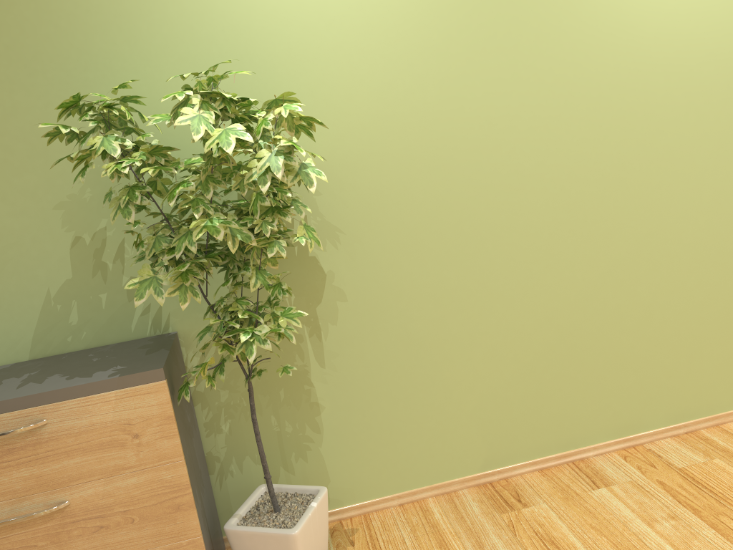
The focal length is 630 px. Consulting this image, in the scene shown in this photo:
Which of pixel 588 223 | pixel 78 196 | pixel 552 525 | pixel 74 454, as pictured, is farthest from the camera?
pixel 588 223

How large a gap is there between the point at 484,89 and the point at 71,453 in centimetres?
203

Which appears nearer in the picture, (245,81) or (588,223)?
(245,81)

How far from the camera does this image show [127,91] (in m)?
2.34

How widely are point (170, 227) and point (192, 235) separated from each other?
0.92ft

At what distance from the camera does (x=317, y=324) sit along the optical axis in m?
2.62

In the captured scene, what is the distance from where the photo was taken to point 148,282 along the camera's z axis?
2.04 meters

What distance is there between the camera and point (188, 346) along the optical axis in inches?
99.9

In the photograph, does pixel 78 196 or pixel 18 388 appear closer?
pixel 18 388

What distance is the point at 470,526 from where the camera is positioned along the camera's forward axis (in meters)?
2.59

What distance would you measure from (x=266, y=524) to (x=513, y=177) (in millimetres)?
1684

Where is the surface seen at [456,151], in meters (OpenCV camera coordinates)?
(0.37, -0.51, 2.61)

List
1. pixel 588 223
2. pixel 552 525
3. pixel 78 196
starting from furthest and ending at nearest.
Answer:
pixel 588 223 → pixel 552 525 → pixel 78 196

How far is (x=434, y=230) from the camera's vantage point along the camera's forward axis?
2.65 meters

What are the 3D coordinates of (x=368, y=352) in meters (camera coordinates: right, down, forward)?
(0.01, 0.33, 2.68)

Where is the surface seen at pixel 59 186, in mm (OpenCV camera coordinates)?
(-1136, -327, 2346)

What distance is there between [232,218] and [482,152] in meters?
1.14

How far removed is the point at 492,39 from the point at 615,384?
1.64 meters

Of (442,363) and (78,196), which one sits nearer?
(78,196)

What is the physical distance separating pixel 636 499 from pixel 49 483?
2212 mm

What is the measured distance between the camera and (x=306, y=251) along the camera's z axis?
8.40 ft

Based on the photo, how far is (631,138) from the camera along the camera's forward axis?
2.75 metres

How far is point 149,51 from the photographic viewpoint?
2326 mm
